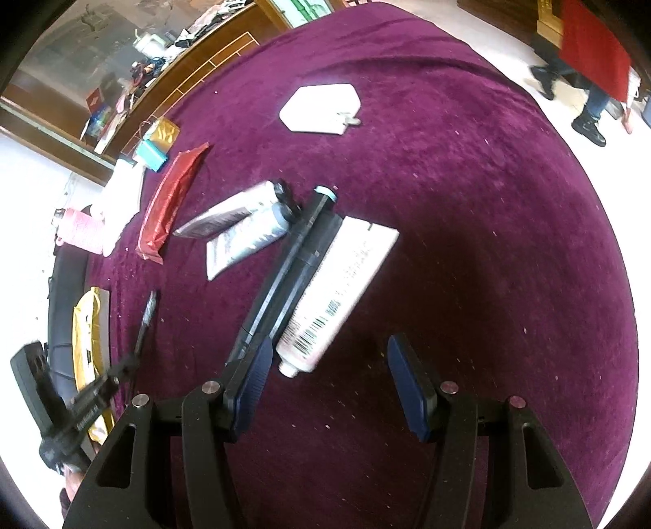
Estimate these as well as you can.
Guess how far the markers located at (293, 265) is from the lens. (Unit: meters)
0.16
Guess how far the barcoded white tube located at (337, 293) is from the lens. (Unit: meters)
0.14
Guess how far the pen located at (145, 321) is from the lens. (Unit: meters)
0.24
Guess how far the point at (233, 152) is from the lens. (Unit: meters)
0.25
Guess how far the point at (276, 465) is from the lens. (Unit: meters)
0.14
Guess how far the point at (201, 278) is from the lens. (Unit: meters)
0.22
